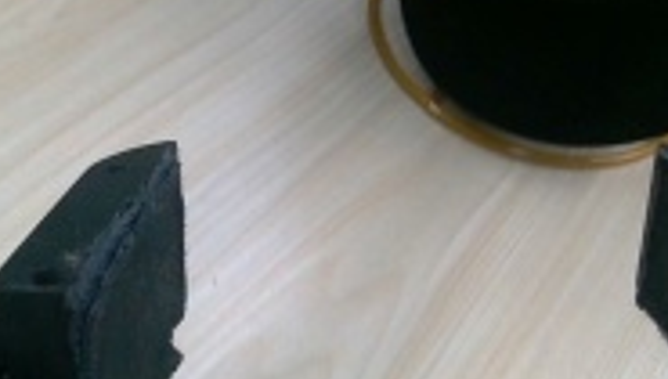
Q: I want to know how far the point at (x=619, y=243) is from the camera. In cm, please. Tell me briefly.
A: The point at (x=619, y=243) appears at a camera distance of 30.4 cm.
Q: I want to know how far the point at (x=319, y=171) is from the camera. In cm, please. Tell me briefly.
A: The point at (x=319, y=171) appears at a camera distance of 30.7 cm.
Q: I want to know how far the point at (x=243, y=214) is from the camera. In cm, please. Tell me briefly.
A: The point at (x=243, y=214) appears at a camera distance of 29.3 cm.
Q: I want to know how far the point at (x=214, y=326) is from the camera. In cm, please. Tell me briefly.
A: The point at (x=214, y=326) appears at a camera distance of 26.6 cm.
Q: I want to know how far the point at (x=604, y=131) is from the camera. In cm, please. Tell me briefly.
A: The point at (x=604, y=131) appears at a camera distance of 27.8 cm.
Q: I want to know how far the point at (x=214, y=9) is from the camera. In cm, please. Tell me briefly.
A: The point at (x=214, y=9) appears at a camera distance of 35.3 cm.
